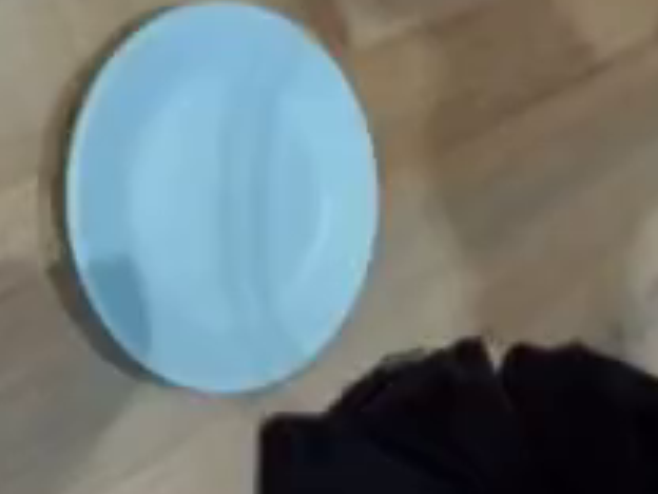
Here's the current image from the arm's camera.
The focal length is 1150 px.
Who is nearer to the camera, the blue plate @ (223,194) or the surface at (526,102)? the blue plate @ (223,194)
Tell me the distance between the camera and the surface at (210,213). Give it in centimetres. 33.7 centimetres
